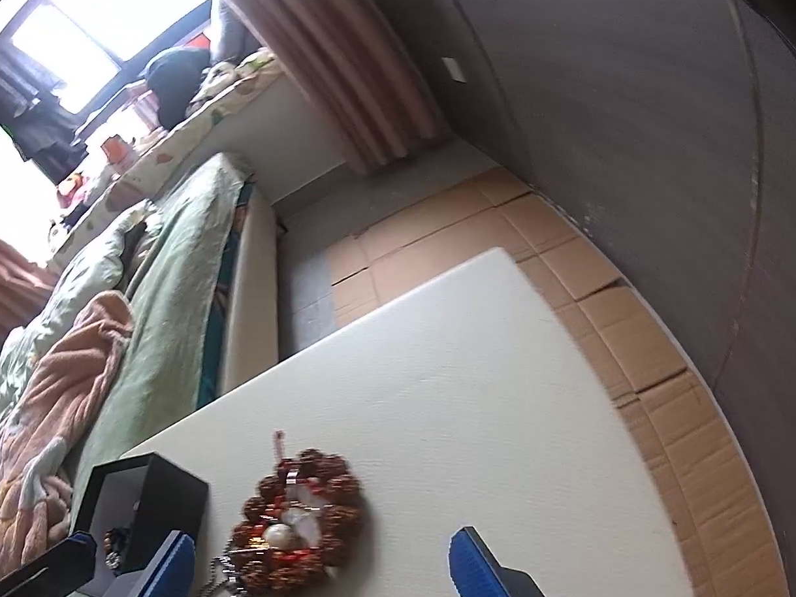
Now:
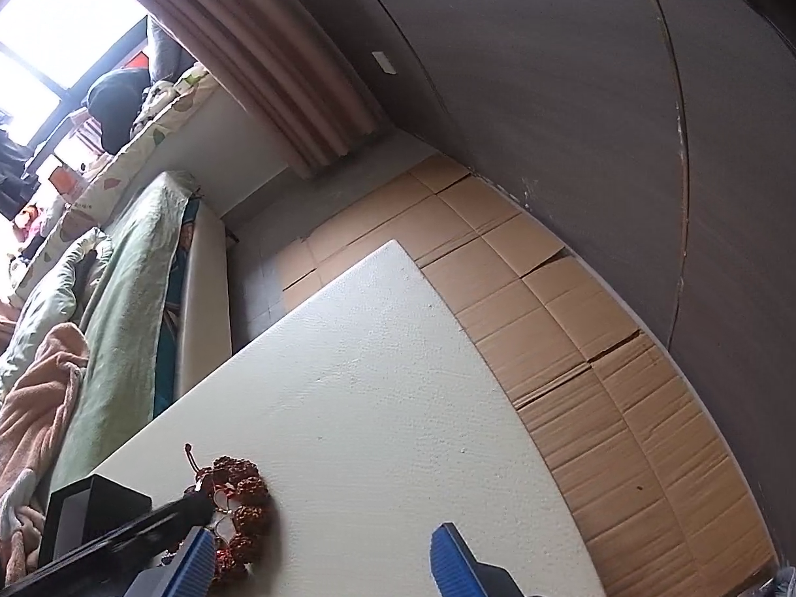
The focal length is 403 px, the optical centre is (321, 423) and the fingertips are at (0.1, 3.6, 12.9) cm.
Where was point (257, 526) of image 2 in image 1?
[348, 528]
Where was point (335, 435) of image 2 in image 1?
[442, 440]
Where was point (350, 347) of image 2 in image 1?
[458, 350]
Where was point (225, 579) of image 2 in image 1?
[304, 582]
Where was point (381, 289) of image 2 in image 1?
[487, 296]
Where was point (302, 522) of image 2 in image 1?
[400, 528]
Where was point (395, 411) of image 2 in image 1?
[508, 421]
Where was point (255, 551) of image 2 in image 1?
[343, 555]
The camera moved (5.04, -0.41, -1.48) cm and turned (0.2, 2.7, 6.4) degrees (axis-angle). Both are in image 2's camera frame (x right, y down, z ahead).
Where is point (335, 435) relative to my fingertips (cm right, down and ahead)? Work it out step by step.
Match in image 1: (442, 440)
Lens distortion: small
Corrected for the turn = (442, 440) rotated by (-0.2, -2.7, -6.4) degrees = (423, 429)
Disparity in x = 423 - 335 = 88 px
Pixels from centre = 423 - 321 = 102 px
Depth = (focal length × move right - pixels from centre × move ahead) / disparity = (403 × 5.04 - 102 × (-1.48)) / 88 = (2031.12 - (-150.96)) / 88 = 2182.08 / 88 = 24.8 cm
Right of the camera = (x - centre x) × depth / focal length = (335 - 321) × 24.8 / 403 = 0.9 cm
Down from the camera = (y - centre y) × depth / focal length = (435 - 423) × 24.8 / 403 = 0.7 cm
Offset = (right, down, depth) - fingertips = (0.9, 0.7, 24.8) - (0.1, 3.6, 12.9) = (0.8, -2.9, 11.9) cm
Would closing now pinch that exact spot? no
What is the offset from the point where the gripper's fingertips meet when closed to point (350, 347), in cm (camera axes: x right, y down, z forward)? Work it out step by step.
Match in image 1: (458, 350)
Lens distortion: too large to triangulate
Depth by eye ≈ 26.2 cm
Right of the camera = (x - centre x) × depth / focal length = (350 - 321) × 26.2 / 403 = 1.9 cm
Down from the camera = (y - centre y) × depth / focal length = (347 - 423) × 26.2 / 403 = -4.9 cm
Offset = (right, down, depth) - fingertips = (1.9, -4.9, 26.2) - (0.1, 3.6, 12.9) = (1.8, -8.5, 13.3) cm
Would closing now pinch that exact spot? no
